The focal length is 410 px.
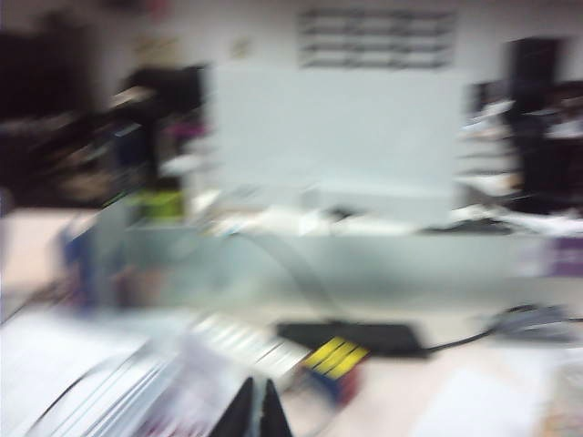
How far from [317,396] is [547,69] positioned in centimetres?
592.8

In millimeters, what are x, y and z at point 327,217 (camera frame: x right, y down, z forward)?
(60, -5, 884)

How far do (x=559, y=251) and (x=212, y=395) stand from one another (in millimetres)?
648

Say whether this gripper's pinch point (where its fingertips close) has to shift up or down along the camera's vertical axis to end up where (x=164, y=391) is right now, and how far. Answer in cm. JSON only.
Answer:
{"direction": "down", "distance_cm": 17.8}

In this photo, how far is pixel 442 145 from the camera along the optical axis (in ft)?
2.720

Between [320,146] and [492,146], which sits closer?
[320,146]

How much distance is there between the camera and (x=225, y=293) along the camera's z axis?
777 millimetres

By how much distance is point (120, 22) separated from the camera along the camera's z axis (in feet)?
18.121

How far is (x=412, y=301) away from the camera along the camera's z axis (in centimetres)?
79.5

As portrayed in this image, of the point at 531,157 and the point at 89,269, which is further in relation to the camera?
the point at 531,157

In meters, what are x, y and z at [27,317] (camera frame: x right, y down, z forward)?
(-0.401, 0.145, 0.613)

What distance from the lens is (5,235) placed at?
3.610 ft

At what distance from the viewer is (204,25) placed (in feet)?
20.256

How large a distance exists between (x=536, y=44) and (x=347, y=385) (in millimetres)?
5883

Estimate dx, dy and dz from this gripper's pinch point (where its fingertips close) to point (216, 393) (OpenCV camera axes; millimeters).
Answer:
(-93, 178, 420)

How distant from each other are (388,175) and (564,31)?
6.166 meters

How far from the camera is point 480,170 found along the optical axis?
400.4cm

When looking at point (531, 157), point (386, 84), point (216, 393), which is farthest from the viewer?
point (531, 157)

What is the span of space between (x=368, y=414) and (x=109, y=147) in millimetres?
674

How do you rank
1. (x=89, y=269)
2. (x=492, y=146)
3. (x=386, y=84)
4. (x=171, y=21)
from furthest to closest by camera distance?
(x=171, y=21) → (x=492, y=146) → (x=386, y=84) → (x=89, y=269)

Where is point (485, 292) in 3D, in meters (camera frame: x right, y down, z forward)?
(0.354, 0.139, 0.787)

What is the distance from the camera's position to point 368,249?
755 mm

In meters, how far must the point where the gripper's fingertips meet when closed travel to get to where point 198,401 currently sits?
0.472

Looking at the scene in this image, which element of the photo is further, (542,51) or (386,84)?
(542,51)

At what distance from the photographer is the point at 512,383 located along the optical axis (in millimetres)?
613

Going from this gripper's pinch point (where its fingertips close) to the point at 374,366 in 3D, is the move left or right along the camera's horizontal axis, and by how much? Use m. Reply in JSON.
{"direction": "right", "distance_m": 0.127}

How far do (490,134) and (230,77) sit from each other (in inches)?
141.93
